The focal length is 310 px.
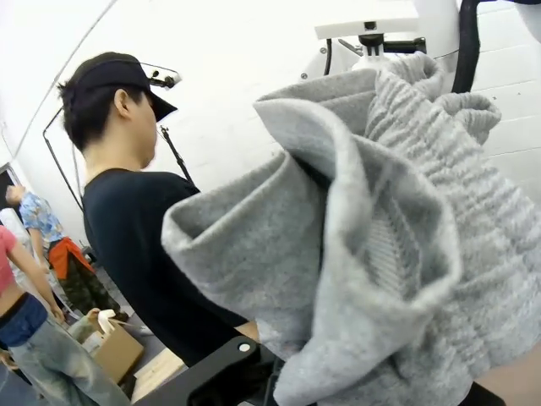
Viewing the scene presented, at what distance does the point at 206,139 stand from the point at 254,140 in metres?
0.380

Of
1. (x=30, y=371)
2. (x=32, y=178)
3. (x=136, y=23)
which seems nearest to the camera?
(x=30, y=371)

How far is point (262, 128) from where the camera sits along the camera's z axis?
186.4 centimetres

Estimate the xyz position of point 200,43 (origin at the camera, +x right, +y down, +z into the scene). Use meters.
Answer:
(-0.422, -1.006, 1.666)

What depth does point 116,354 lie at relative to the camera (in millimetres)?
1977

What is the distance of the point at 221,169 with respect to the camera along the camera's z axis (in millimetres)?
2180

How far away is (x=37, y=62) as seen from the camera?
220.8 centimetres

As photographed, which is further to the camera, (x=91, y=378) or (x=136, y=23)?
(x=136, y=23)

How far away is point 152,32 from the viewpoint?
5.636ft

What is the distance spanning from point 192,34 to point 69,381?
2253 millimetres

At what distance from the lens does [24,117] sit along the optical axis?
2.830 metres

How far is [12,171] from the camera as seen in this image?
3422 millimetres

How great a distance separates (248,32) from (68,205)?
339.2 centimetres

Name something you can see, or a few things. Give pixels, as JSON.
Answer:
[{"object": "pants", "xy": [380, 255]}]

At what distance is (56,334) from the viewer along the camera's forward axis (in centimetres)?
126.1

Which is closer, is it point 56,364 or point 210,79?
point 56,364

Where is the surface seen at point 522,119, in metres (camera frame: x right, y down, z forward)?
(1.377, -0.473, 1.193)

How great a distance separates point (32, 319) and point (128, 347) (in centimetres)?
109.2
